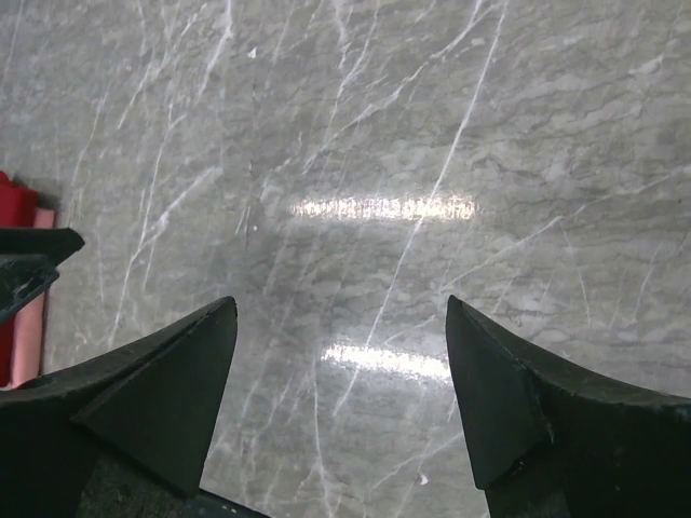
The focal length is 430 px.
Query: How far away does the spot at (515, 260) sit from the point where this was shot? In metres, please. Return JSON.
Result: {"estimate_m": 0.280}
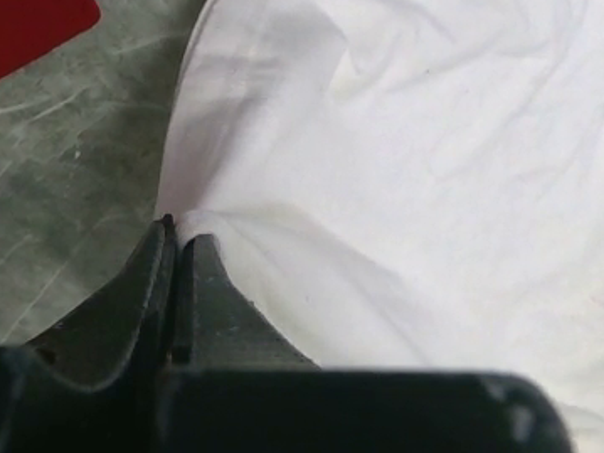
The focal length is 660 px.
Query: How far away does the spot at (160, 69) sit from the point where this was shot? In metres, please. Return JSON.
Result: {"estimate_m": 0.273}
